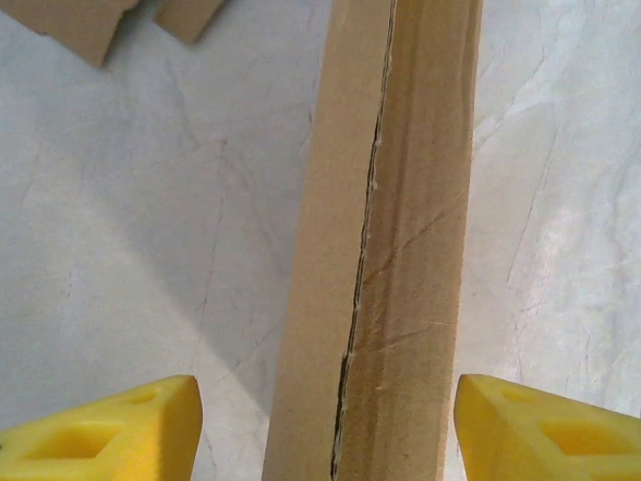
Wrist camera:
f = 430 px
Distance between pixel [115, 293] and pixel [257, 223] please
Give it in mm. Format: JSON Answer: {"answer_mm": 92}
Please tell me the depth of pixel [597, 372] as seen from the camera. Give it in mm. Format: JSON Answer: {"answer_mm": 238}
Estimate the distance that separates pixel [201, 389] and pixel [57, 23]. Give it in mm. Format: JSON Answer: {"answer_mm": 242}
